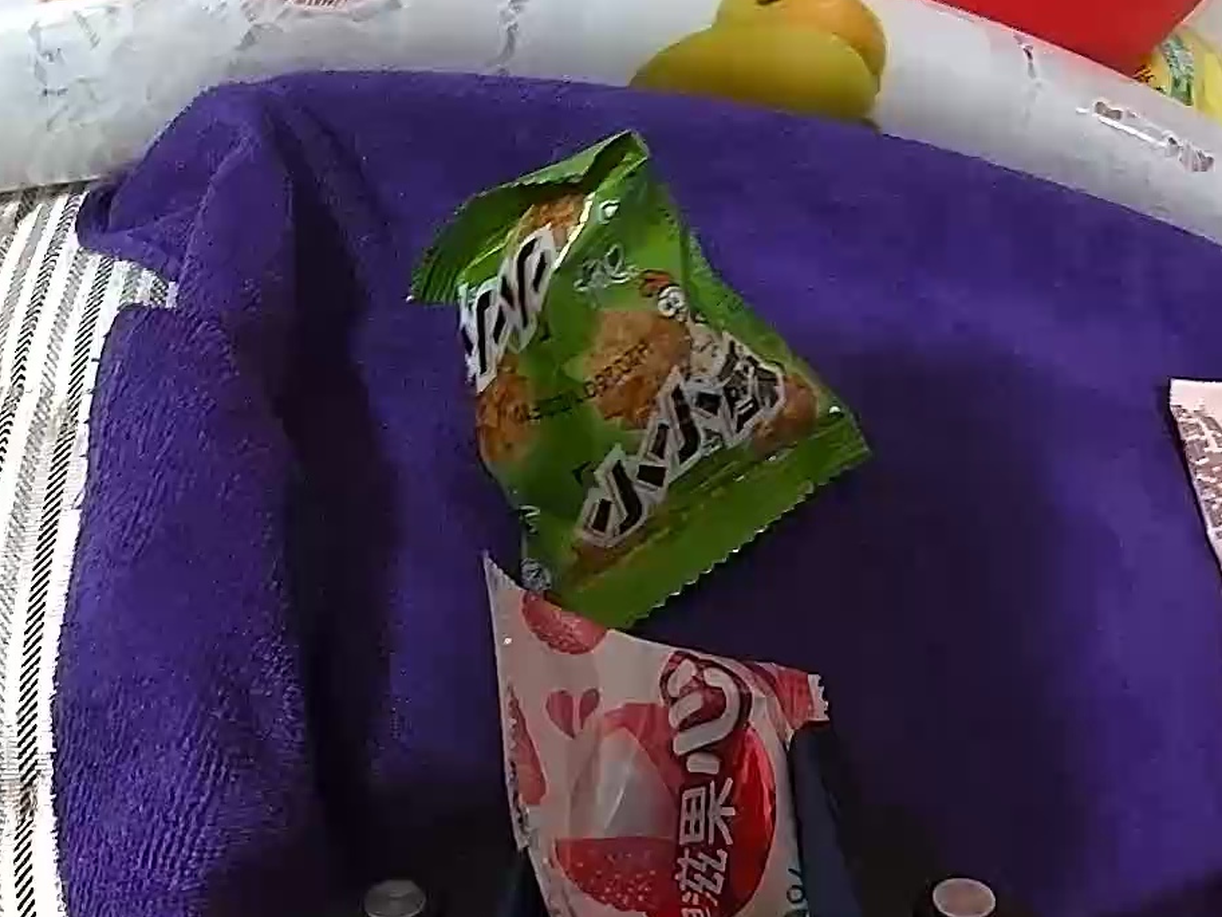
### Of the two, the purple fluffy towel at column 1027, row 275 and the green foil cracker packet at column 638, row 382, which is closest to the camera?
green foil cracker packet

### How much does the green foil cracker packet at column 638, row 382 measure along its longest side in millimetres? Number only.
77

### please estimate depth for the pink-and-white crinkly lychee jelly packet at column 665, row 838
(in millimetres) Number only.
106

